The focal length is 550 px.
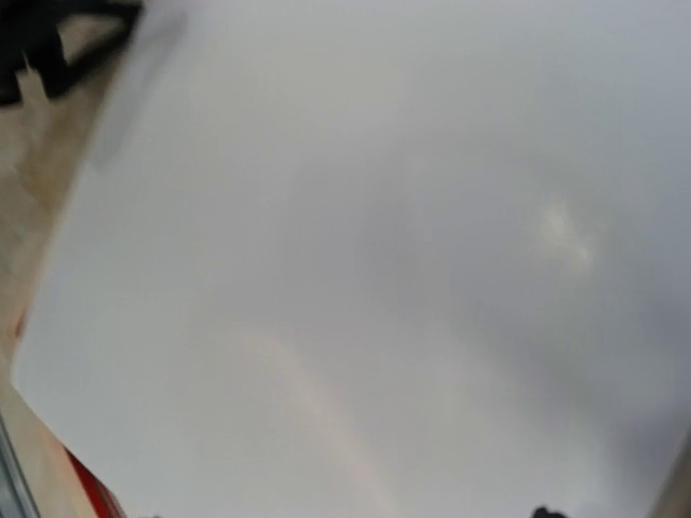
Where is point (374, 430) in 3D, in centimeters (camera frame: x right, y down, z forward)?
(1.2, 5.9, 18.5)

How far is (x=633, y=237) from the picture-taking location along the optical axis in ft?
0.496

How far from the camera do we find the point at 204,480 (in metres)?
0.221

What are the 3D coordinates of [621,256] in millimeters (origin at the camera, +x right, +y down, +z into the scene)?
(83, -1, 152)

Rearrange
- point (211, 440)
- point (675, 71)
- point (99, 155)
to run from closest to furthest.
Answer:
1. point (675, 71)
2. point (211, 440)
3. point (99, 155)

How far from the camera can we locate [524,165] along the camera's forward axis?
6.81 inches

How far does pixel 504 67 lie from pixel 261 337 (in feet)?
0.451

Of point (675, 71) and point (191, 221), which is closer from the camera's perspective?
point (675, 71)

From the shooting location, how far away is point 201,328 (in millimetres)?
238

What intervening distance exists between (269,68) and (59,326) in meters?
0.186

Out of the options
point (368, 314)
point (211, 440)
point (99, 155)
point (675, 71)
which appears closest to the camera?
point (675, 71)

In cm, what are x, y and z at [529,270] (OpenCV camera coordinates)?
(5.9, 0.3, 16.7)

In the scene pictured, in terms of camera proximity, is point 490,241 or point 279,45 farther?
point 279,45

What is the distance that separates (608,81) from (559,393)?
0.100 metres

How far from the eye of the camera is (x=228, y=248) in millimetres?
237

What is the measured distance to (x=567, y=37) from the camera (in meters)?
0.171

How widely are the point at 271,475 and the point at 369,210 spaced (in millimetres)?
108

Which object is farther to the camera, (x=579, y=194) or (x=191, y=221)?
(x=191, y=221)

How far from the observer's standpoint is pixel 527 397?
16.0 centimetres

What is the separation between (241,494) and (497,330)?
0.402 ft

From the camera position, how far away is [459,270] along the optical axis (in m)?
0.179

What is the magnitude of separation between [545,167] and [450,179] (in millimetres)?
33

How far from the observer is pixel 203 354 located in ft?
0.769
